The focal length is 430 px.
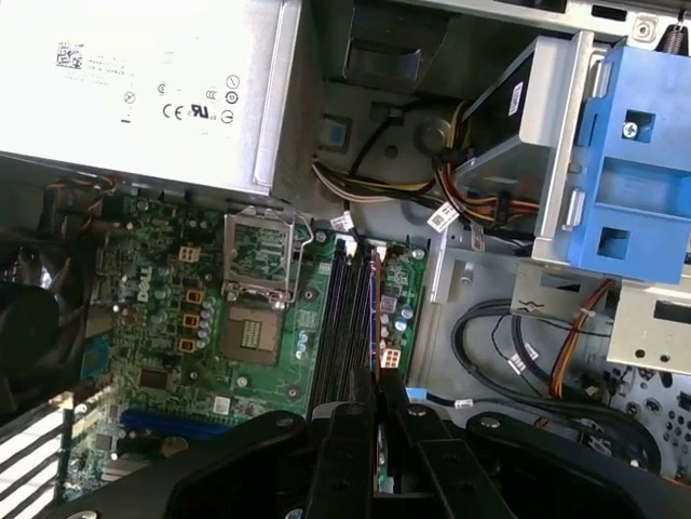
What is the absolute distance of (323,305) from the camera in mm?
315

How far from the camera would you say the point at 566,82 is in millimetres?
161

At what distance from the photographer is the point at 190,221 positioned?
30.1 cm

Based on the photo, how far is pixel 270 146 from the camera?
167 millimetres

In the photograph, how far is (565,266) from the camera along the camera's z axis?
17.0 cm

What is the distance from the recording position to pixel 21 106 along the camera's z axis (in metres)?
0.17

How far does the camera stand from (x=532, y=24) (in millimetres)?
156

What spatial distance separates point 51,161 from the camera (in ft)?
0.57

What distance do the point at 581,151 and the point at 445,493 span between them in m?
0.14

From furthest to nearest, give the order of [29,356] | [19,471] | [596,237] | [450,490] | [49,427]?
[49,427]
[19,471]
[29,356]
[596,237]
[450,490]

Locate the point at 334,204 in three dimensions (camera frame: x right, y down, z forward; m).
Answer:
(-0.009, -0.044, 0.318)

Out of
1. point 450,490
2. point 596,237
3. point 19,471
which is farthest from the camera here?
point 19,471

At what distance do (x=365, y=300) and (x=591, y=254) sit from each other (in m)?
0.17

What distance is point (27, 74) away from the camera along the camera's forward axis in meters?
0.17

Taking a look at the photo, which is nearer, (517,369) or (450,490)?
(450,490)

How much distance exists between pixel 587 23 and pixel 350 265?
0.20 metres

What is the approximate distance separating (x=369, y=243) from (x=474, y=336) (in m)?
0.11

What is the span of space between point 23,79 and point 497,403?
0.34 metres

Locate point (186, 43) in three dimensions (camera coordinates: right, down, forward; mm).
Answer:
(-62, -86, 164)

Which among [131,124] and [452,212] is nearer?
[131,124]

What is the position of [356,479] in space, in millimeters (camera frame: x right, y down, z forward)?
(2, 41, 81)

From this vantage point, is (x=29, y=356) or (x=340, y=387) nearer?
(x=29, y=356)

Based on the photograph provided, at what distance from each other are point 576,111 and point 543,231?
4.7cm
